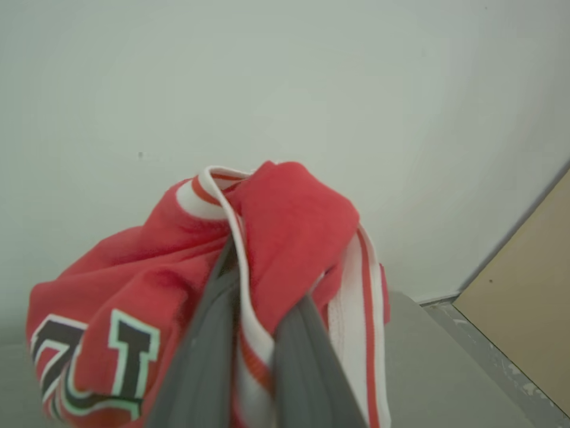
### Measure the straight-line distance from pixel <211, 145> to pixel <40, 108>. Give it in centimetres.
approximately 22.0 centimeters

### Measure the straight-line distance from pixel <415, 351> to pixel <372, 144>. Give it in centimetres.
approximately 44.9 centimeters

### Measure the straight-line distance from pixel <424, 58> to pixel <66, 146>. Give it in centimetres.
approximately 58.8 centimeters

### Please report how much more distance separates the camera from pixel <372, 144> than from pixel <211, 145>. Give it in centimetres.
approximately 14.5 centimeters

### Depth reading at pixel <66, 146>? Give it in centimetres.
approximately 34.2 centimeters

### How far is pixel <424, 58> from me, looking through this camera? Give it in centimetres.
approximately 53.3 centimeters

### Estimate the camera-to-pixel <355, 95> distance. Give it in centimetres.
approximately 50.5 centimeters

